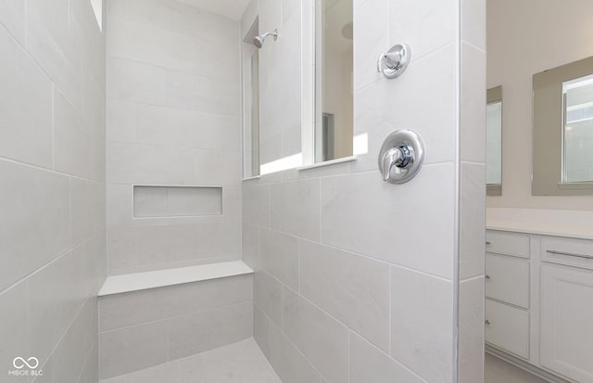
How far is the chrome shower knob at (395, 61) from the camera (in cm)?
75.9
